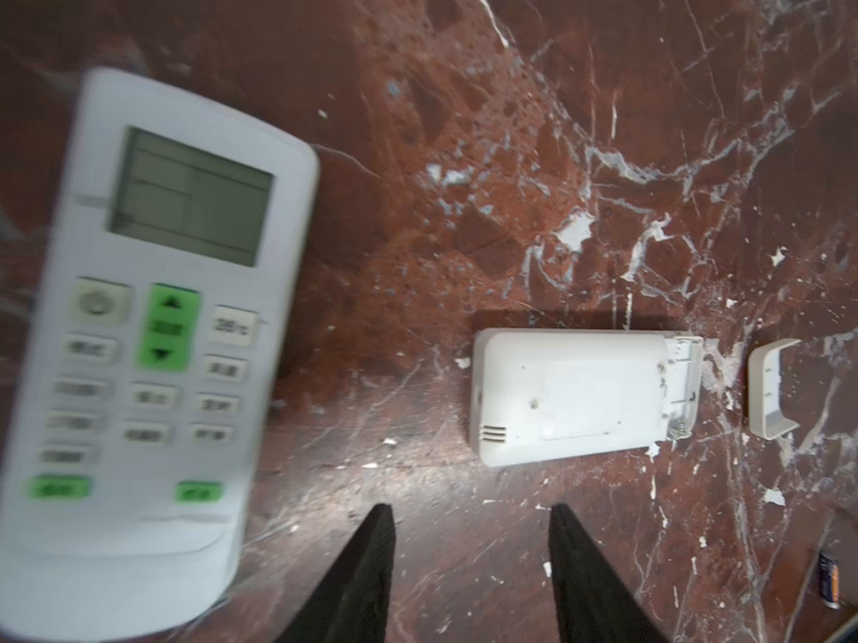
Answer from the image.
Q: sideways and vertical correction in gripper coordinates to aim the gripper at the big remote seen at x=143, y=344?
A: In the end effector's frame, pointing the fingers straight at the big remote seen at x=143, y=344 calls for a shift of 3.5 inches to the left and 1.5 inches up.
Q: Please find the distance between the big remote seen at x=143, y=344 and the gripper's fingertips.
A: Measured from the fingertips, the big remote seen at x=143, y=344 is 3.9 inches away.
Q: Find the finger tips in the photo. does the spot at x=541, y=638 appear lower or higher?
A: In the photo, the spot at x=541, y=638 appears lower than the finger tips.
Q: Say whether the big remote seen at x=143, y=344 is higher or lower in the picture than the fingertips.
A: In the picture, the big remote seen at x=143, y=344 appears higher than the fingertips.
